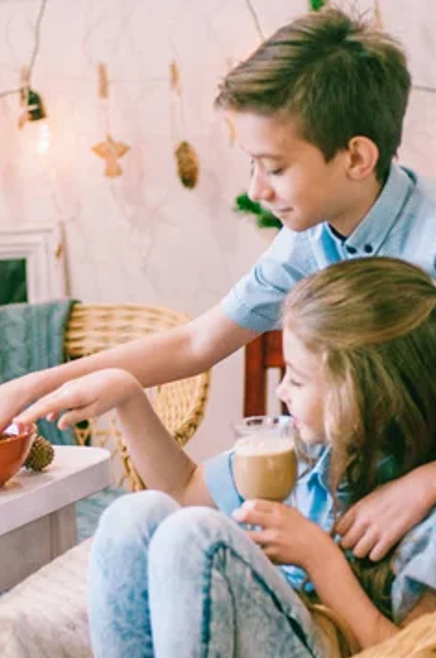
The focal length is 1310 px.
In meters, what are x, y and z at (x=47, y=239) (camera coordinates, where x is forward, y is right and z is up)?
(3.49, -0.46, 0.24)

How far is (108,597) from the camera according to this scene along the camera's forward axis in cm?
143

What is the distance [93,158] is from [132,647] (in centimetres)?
224

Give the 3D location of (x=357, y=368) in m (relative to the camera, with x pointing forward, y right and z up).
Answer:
(1.54, 0.16, -0.05)

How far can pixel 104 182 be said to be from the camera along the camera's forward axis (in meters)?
3.49

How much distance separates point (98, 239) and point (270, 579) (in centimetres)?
219

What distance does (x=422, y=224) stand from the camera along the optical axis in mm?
1716

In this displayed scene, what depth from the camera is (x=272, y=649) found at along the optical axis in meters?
1.39

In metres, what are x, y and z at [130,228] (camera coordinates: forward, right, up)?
(3.48, -0.23, 0.27)

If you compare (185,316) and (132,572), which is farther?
(185,316)

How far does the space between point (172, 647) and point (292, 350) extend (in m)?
0.42

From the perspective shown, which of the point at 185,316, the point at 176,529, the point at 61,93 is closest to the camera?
the point at 176,529

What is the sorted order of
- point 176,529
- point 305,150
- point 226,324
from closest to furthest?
point 176,529 → point 305,150 → point 226,324

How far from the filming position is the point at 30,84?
3494 mm

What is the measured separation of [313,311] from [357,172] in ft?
0.77

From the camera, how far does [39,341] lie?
2.83 metres

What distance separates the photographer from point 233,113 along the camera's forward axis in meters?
1.73

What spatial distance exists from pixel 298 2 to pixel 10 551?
82.2 inches

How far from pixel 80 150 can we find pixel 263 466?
2079 mm

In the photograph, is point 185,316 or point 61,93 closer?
point 185,316

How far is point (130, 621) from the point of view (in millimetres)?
1421

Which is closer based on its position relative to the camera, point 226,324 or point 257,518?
point 257,518

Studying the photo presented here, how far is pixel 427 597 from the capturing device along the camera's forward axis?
143 centimetres
